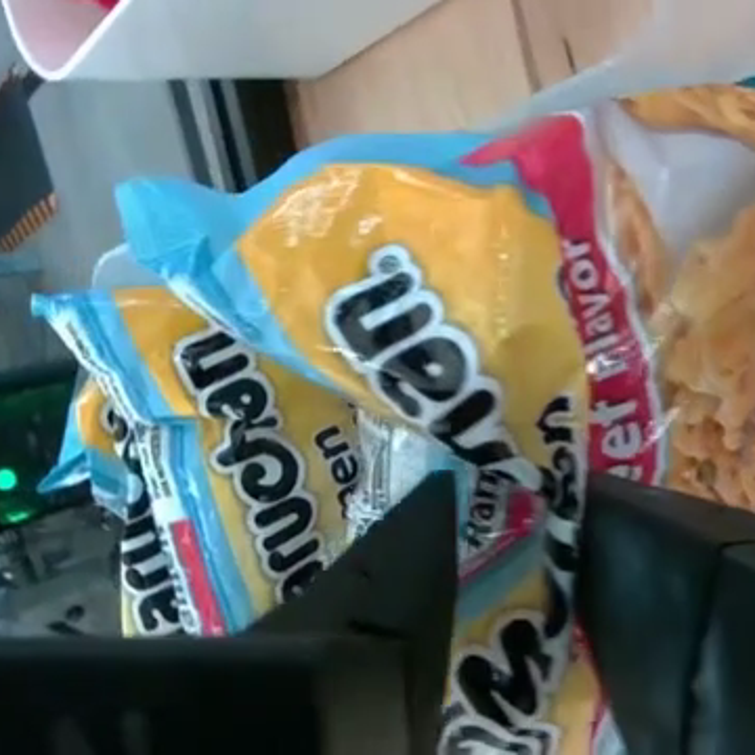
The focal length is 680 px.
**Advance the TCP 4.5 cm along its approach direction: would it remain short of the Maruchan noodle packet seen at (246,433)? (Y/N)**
N

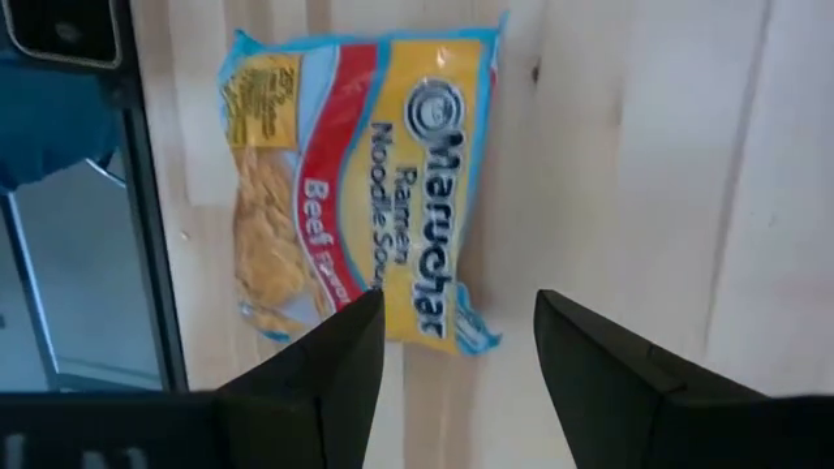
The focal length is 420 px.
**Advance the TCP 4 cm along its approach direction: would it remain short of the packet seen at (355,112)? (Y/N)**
Y

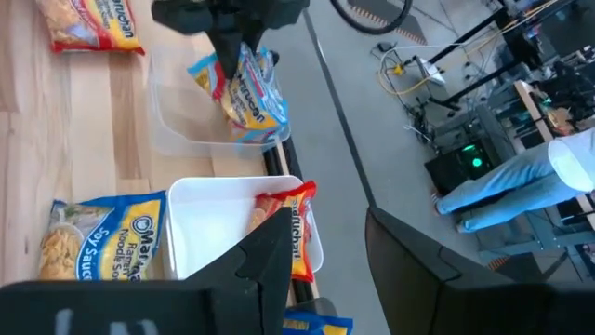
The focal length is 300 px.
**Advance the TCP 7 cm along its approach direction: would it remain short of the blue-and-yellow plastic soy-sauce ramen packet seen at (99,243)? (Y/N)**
Y

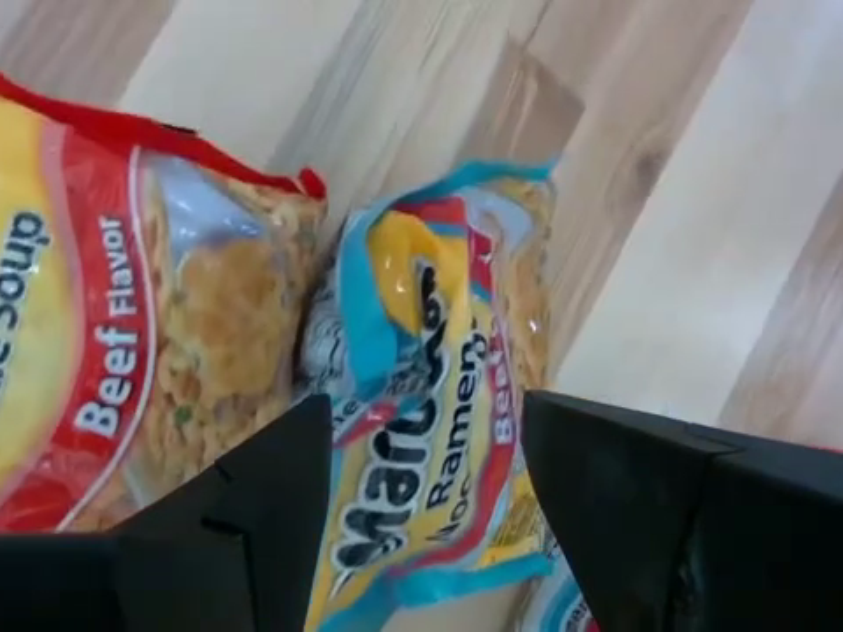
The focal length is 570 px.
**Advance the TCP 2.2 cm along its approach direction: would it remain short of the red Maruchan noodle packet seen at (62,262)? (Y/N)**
Y

